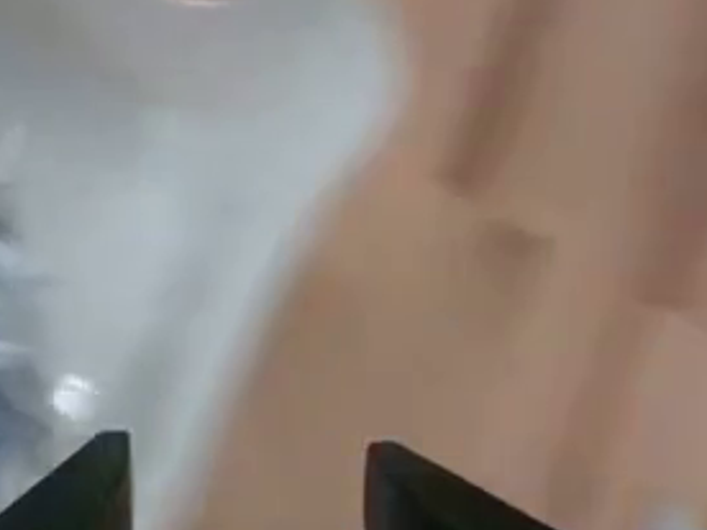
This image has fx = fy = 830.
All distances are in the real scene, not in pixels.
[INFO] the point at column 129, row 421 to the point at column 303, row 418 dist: 5.1 cm.
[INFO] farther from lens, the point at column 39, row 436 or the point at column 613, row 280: The point at column 613, row 280.
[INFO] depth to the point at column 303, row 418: 23.8 cm.
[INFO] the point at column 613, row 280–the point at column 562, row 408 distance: 4.7 cm.
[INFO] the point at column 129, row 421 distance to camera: 21.3 cm.
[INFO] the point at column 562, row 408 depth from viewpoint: 27.6 cm.
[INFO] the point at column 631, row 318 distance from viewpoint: 29.4 cm.
